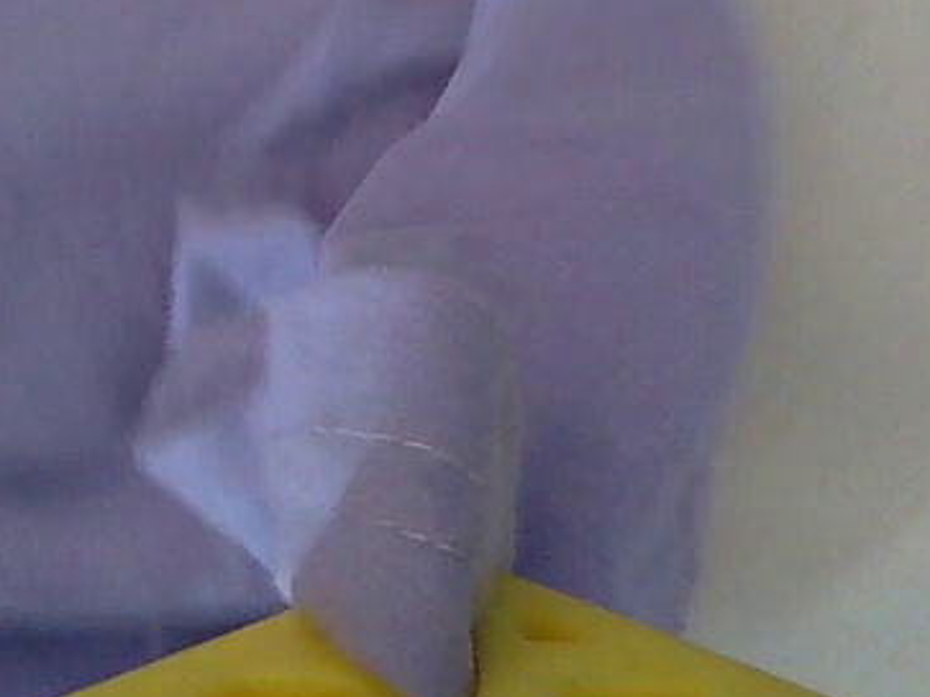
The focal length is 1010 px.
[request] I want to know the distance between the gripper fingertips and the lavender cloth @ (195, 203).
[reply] Around 235 mm.
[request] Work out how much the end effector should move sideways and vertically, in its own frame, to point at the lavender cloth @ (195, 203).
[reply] 80 mm left, 51 mm down.
